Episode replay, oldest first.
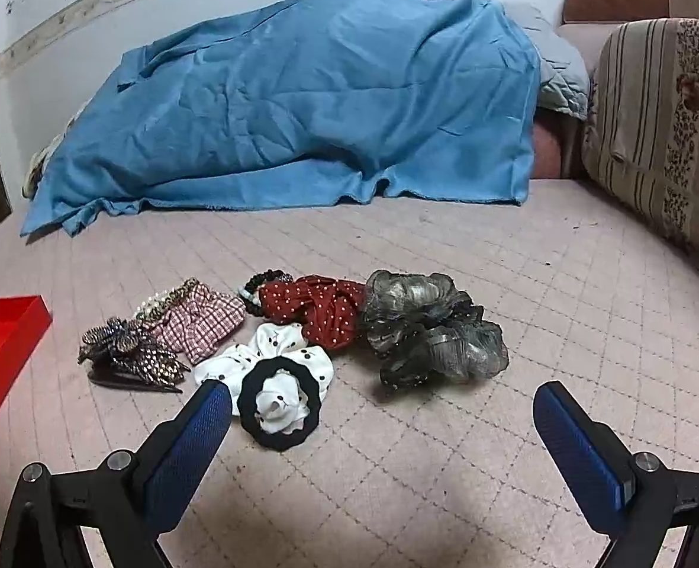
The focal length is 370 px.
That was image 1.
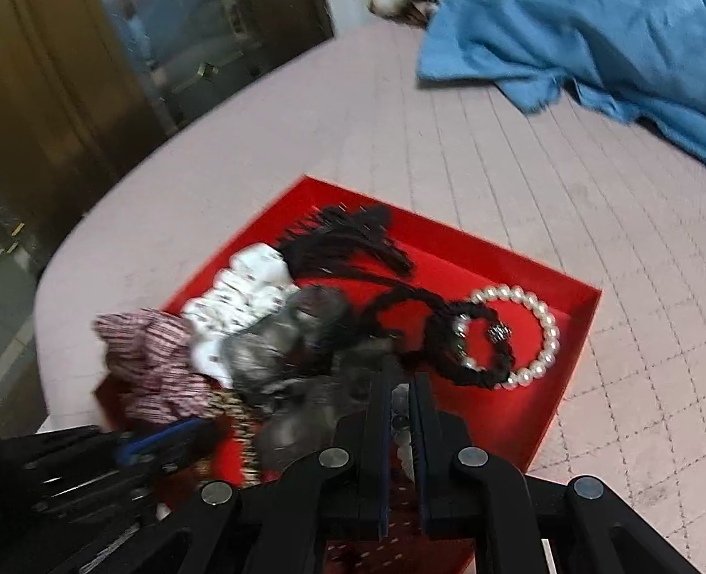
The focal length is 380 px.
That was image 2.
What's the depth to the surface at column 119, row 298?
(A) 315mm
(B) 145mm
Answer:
A
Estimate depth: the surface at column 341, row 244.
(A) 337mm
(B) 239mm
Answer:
B
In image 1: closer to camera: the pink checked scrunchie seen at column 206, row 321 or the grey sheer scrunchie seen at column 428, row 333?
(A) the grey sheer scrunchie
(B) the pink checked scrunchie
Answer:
A
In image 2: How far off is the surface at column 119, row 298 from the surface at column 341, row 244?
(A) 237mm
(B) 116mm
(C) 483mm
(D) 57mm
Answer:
A
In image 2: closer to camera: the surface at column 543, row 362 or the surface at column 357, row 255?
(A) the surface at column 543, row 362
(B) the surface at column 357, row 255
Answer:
A
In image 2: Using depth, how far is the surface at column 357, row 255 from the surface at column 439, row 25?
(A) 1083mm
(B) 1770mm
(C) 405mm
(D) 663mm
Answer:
C
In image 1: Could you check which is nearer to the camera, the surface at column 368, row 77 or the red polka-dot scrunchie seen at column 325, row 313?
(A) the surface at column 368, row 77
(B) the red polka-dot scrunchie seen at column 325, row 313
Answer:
B
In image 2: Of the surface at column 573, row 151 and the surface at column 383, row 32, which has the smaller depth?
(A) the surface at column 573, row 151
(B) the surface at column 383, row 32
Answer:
A
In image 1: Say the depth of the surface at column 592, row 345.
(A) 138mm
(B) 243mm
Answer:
B
